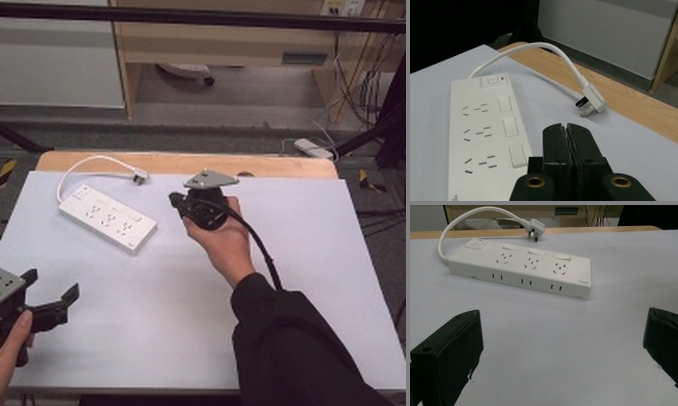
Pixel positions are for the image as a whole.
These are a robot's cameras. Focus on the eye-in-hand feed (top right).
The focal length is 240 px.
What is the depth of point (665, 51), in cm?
123.6
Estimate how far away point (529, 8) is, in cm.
122.0
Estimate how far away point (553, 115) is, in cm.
32.4
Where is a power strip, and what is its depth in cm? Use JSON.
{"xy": [482, 140], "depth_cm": 25.9}
